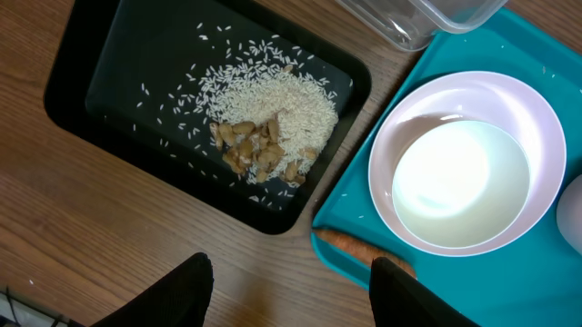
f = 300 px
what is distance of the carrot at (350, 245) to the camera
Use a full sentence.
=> From the lens, the carrot at (350, 245) is about 31.2 cm away.
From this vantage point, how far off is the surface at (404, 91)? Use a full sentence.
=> The estimated depth of the surface at (404, 91) from the camera is 28.7 cm.
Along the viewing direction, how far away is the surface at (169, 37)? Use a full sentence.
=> The camera sees the surface at (169, 37) at a depth of 29.9 cm.
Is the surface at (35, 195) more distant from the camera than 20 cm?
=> yes
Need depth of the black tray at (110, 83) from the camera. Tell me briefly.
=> The depth of the black tray at (110, 83) is 31.3 cm.
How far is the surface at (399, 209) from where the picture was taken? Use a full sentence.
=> From the lens, the surface at (399, 209) is about 29.0 cm away.
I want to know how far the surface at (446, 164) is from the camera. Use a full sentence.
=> The distance from the camera to the surface at (446, 164) is 30.0 cm.
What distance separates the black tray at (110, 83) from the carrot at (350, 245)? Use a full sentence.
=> A straight line from the black tray at (110, 83) to the carrot at (350, 245) would be 30.9 cm long.
